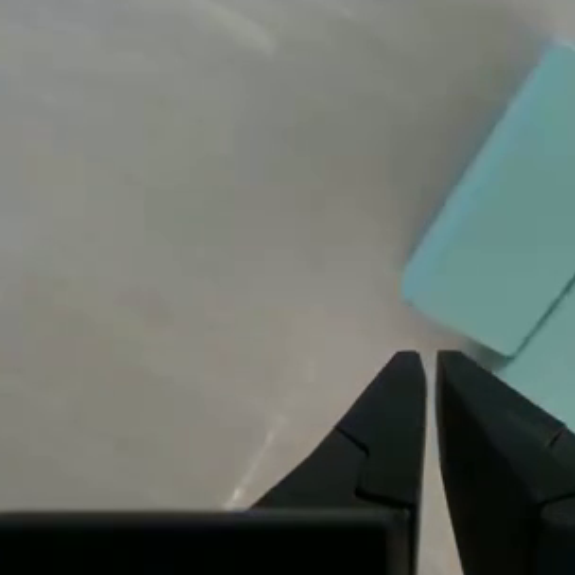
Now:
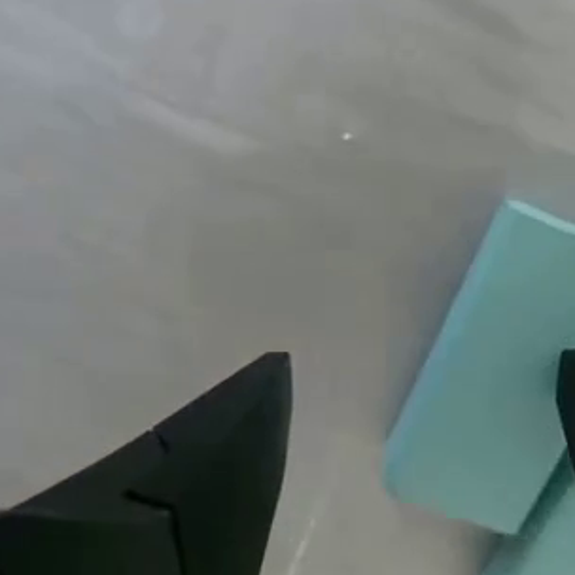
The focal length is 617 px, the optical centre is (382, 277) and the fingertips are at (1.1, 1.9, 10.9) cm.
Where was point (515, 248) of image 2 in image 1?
[557, 88]
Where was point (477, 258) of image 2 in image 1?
[520, 92]
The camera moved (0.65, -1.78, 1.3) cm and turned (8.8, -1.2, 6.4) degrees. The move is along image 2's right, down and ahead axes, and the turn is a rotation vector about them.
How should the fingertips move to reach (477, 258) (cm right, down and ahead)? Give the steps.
Same point in image 1: (520, 92)
Lens distortion: small
Without the rotation = (520, 92) rotated by (-8.8, 1.2, -6.4) degrees = (513, 176)
Shift in y = 176 - 258 = -82 px
Pixels from centre = 176 - 277 = -101 px
Depth = (focal length · move down - pixels from centre · move ahead) / shift = (617 · (-1.78) - (-101) · 1.3) / (-82) = (-1098.26 - (-131.3)) / (-82) = -966.96 / (-82) = 11.8 cm
Right of the camera = (x - centre x) · depth / focal length = (477 - 382) · 11.8 / 617 = 1.8 cm
Down from the camera = (y - centre y) · depth / focal length = (258 - 277) · 11.8 / 617 = -0.4 cm
Offset = (right, down, depth) - fingertips = (1.8, -0.4, 11.8) - (1.1, 1.9, 10.9) = (0.7, -2.3, 0.9) cm
Between the fingers? no
